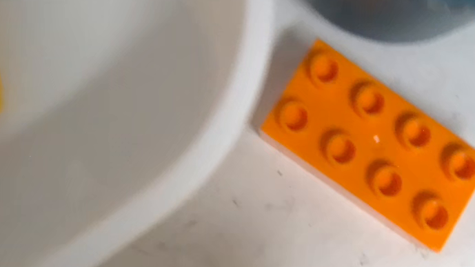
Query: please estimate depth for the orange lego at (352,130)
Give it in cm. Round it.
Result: 14 centimeters
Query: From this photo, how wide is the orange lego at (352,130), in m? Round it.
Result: 0.03 meters
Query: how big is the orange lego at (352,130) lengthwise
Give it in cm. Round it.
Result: 6 centimeters
